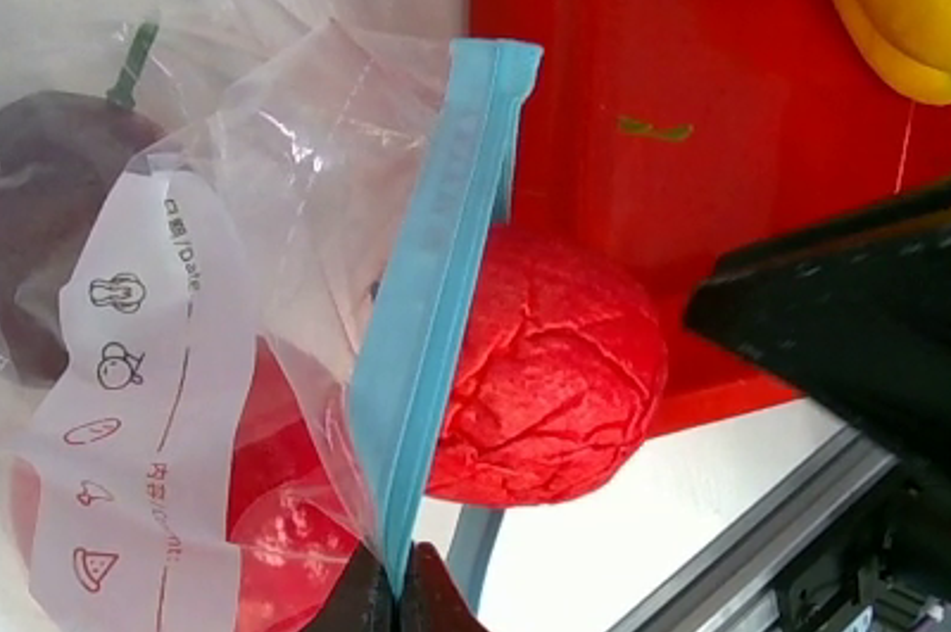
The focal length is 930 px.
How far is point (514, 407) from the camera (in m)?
0.183
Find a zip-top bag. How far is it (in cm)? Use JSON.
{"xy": [8, 48], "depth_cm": 22.6}
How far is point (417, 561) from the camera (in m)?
0.128
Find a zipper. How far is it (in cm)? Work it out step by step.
Pixel: (438, 288)
Opposite edges: (377, 297), (466, 321)
Size in the image = sqrt((466 - 377)**2 + (321 - 297)**2) = 92 px
Actual size ~ 1.3 cm
Depth = focal length * actual size / size in the image = 930 * 1.3 / 92 = 13.1 cm
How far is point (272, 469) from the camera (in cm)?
16.7
